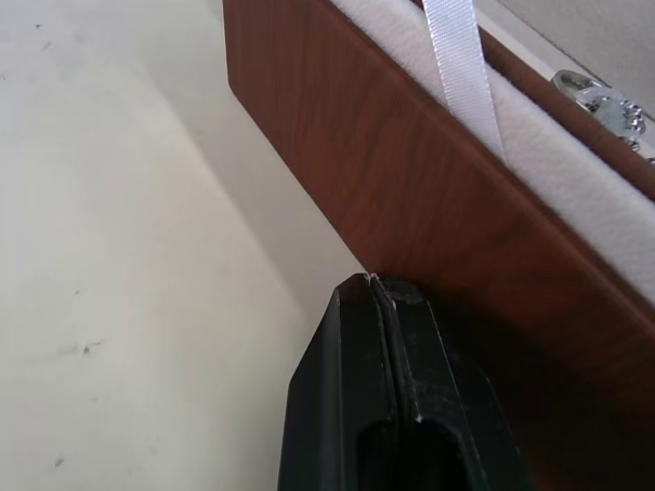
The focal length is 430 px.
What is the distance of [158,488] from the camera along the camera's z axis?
0.083 metres

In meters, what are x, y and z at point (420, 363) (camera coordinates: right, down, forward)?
(0.014, 0.017, 0.062)

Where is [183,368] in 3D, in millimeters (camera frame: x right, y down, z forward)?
(-32, 27, 95)

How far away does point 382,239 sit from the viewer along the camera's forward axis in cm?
9.2

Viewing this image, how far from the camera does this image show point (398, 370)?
61 mm

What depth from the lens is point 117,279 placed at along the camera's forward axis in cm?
10.3

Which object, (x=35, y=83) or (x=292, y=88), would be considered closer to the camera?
(x=292, y=88)

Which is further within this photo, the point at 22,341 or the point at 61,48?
the point at 61,48

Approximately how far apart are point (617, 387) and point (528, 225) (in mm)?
27

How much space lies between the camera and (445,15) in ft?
0.210

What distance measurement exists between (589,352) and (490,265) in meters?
0.019

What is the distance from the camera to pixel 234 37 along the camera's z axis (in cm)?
11.6

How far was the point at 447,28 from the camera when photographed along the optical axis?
0.211ft

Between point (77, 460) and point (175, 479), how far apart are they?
20 millimetres

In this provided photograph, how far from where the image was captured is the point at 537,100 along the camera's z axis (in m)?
0.064

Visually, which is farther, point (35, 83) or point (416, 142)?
point (35, 83)

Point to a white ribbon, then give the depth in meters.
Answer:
[457, 58], 0.064 meters

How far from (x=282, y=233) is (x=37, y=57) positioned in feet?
0.338
